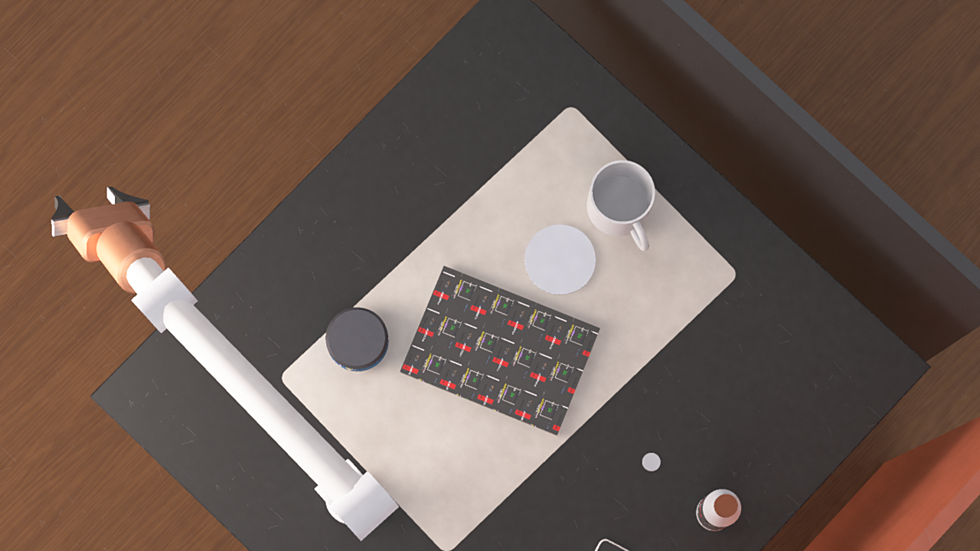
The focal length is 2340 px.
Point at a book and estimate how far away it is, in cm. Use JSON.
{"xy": [500, 350], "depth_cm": 320.0}
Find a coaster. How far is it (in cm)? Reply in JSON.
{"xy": [560, 259], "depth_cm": 322.8}
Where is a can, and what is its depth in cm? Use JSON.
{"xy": [357, 339], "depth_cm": 317.7}
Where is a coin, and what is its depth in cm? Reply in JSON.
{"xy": [651, 461], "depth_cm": 318.6}
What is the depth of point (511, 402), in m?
3.19
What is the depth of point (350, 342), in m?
3.18
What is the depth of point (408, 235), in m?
3.24
